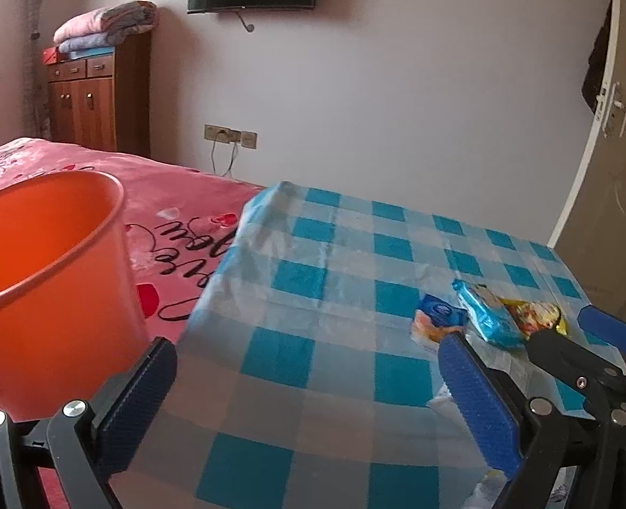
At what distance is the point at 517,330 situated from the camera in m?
0.305

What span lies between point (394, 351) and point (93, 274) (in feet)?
0.854

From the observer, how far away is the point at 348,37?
49.38 inches

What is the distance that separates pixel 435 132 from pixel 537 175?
1.841 ft

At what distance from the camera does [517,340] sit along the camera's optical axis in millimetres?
297

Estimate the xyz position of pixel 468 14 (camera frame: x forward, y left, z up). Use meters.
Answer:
(1.017, -0.682, 1.030)

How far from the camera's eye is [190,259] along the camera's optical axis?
1.777 ft

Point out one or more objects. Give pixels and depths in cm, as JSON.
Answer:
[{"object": "checked table", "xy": [312, 325], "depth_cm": 30.9}, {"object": "orange bucket", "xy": [29, 266], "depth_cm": 24.3}]

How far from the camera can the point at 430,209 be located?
1563 mm

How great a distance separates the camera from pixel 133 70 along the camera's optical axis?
1.509 meters

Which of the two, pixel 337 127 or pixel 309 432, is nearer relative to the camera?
pixel 309 432

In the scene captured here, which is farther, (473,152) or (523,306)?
(473,152)

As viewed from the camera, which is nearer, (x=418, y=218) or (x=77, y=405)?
(x=77, y=405)

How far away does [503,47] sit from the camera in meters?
1.040

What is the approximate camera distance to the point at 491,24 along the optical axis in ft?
3.294

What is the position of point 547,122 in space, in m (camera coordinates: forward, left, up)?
(1.137, -1.091, 0.599)

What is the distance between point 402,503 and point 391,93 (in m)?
1.502

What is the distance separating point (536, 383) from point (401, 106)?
1363 mm
